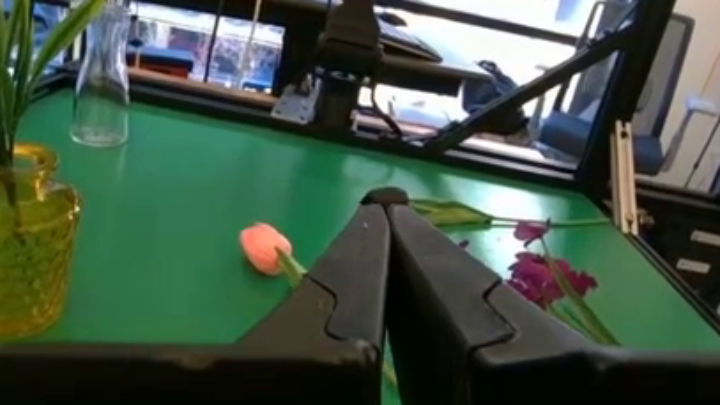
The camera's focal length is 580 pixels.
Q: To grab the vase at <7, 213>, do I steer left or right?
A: left
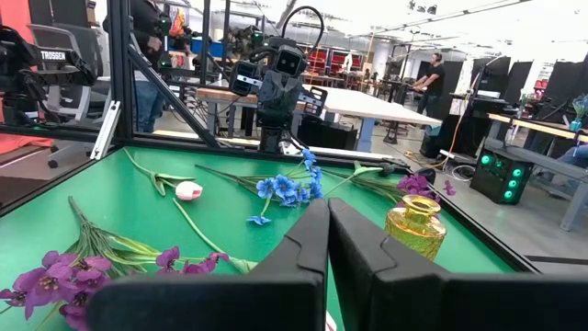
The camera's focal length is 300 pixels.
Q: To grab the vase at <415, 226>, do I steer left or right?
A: right
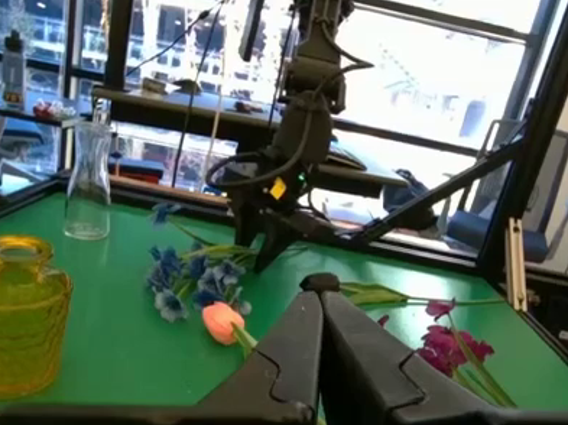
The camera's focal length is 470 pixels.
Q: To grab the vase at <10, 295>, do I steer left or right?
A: left
